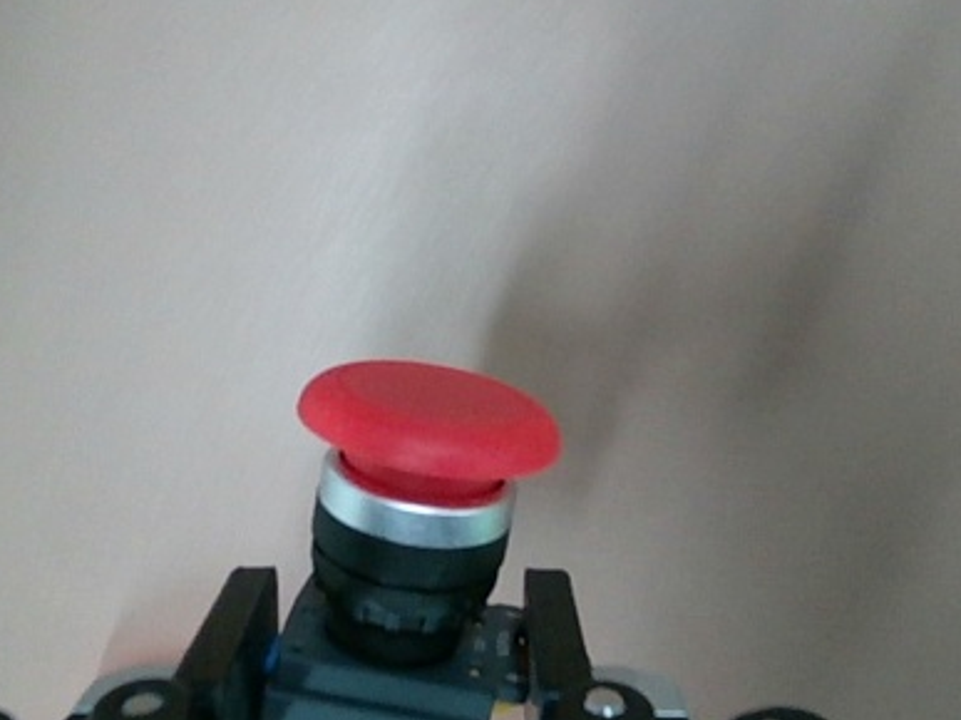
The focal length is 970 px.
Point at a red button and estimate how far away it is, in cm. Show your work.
Position in the image: (425, 433)
Opposite edges: (299, 412), (557, 455)
Size in the image = sqrt((557 - 299)^2 + (455 - 412)^2) = 262 px
True size ≈ 3.7 cm
Distance = focal length * true size / size in the image = 970 * 3.7 / 262 = 13.7 cm
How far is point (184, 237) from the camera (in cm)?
27.0
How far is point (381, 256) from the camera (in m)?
0.268
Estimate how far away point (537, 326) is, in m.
0.267
